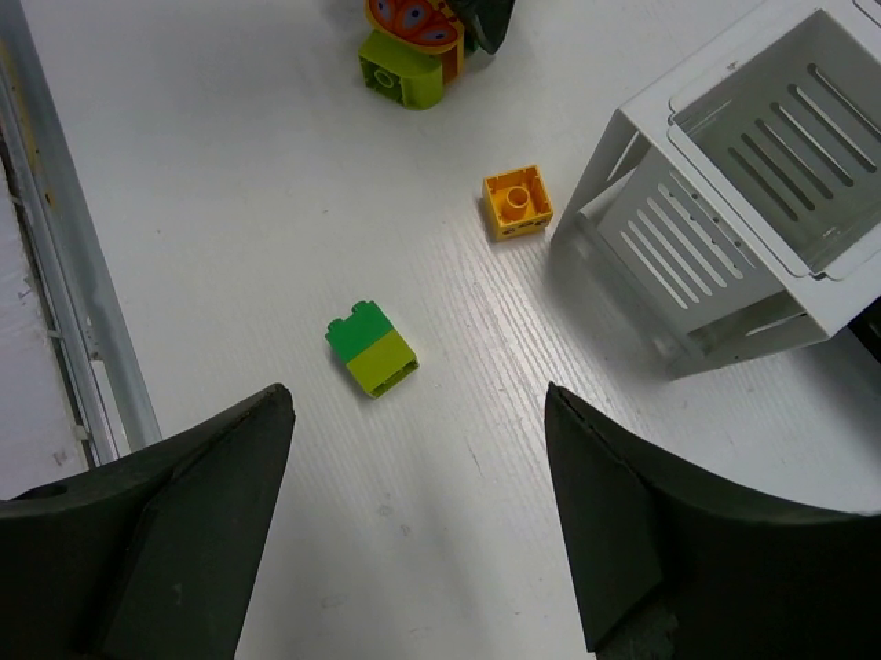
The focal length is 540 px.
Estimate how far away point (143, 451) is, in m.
0.096
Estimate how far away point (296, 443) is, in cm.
30.0
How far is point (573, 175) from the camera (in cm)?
32.8
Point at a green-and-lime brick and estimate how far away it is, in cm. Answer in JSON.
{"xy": [365, 340], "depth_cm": 27.9}
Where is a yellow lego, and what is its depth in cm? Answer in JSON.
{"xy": [515, 195], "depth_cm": 31.0}
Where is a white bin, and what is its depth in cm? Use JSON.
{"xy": [741, 165], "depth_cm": 28.1}
